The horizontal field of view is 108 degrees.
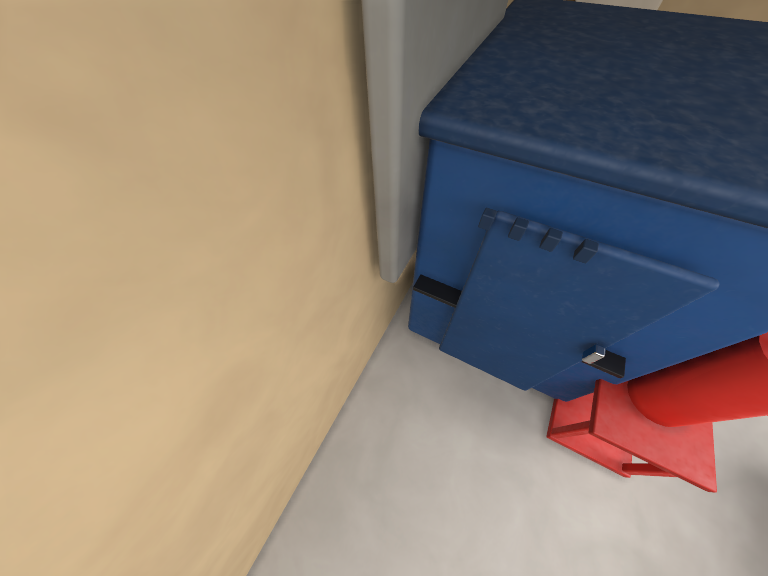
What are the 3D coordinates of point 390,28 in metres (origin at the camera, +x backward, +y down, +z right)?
(-0.585, -0.543, 0.014)

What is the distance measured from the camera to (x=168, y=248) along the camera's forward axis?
0.473 meters

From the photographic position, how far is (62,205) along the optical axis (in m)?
0.340

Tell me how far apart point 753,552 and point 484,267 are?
2319mm

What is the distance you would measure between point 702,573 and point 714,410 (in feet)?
3.919

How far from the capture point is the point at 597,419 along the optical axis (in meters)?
1.426

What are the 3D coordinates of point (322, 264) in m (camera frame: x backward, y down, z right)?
(-0.959, -0.081, -0.211)

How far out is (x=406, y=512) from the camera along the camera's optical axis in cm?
169.6

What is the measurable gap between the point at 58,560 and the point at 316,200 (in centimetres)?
89.7

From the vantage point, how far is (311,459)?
183.5 centimetres

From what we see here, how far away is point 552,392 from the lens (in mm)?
1927

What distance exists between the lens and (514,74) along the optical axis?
96.3 cm

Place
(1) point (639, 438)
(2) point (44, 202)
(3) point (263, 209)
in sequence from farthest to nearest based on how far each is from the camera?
(1) point (639, 438)
(3) point (263, 209)
(2) point (44, 202)

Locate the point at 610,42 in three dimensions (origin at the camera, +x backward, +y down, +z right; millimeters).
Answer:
(-1086, -952, 878)

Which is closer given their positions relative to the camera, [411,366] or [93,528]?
[93,528]

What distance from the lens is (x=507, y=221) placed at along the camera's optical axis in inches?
36.10

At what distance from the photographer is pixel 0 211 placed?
11.79 inches

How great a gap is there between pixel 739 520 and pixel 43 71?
10.499 feet

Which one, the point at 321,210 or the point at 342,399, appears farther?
the point at 342,399

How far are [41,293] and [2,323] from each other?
4.6 cm

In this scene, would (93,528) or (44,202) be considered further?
(93,528)

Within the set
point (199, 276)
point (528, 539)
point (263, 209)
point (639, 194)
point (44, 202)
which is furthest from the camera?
point (528, 539)

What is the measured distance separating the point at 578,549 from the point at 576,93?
7.444 feet
